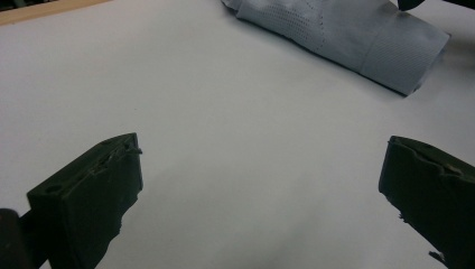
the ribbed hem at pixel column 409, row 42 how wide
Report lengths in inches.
About 2.3 inches across.
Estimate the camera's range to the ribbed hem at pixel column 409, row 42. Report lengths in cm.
Its depth is about 23.7 centimetres.
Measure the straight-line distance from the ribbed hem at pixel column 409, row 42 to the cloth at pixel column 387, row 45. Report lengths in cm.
About 1.9 centimetres, straight-line.
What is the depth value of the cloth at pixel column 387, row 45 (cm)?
About 24.5 centimetres.
